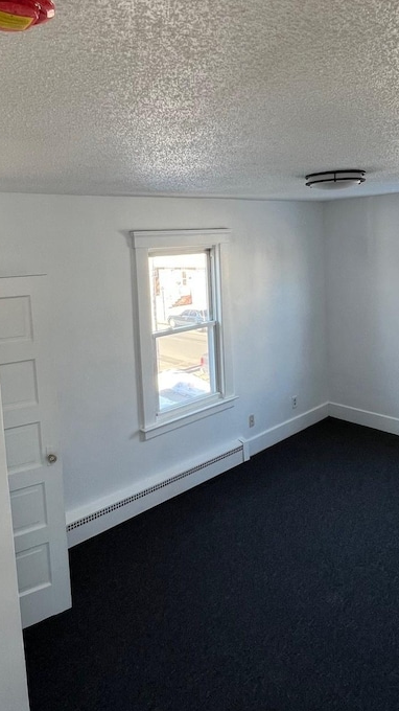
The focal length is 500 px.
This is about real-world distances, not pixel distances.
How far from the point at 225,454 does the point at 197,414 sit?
1.72ft

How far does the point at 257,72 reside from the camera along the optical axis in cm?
101

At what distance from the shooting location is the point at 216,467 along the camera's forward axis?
4589 mm

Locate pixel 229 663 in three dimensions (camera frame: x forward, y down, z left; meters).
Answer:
(2.76, 1.52, -0.15)

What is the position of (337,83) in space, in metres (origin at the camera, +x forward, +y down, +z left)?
(1.12, -0.65, -0.33)

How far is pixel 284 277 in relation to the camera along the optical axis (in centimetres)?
500

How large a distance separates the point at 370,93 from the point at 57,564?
292cm

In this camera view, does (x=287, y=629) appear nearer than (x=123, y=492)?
Yes

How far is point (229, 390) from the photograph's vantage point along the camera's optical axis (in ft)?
15.1

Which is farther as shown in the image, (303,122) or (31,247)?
(31,247)

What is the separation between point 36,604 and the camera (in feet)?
9.96

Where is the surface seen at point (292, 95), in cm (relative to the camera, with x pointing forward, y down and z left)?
(120, -67, -24)

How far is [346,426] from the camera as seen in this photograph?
5583 mm

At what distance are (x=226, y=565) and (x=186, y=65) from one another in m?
3.18

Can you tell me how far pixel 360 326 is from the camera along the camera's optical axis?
5.32m

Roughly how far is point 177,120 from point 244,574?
2875 millimetres

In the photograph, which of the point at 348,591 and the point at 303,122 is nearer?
the point at 303,122

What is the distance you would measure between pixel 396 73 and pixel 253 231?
11.7 feet

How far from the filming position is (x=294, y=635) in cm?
291

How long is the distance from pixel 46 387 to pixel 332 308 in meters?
3.61

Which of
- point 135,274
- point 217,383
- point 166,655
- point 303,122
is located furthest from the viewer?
point 217,383

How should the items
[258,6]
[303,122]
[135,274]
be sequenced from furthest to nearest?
[135,274], [303,122], [258,6]

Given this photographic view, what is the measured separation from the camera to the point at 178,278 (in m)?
4.14
